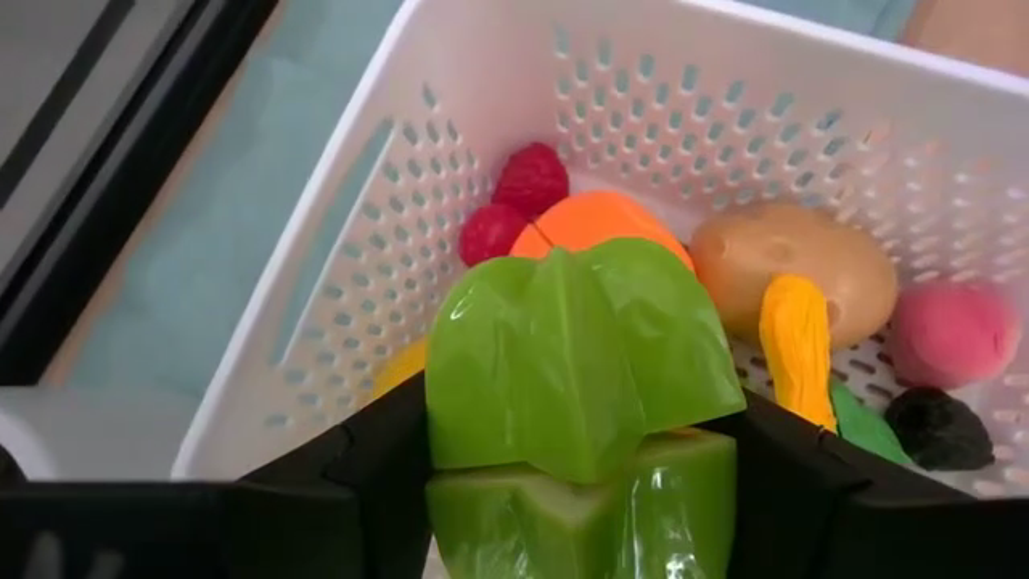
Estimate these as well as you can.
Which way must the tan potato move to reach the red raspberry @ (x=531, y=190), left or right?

left

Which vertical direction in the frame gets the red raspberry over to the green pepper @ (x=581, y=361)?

down

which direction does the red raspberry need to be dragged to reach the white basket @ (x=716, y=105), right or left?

right

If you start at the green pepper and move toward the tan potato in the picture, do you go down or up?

up

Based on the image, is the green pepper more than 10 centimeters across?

no

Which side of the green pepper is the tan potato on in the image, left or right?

right

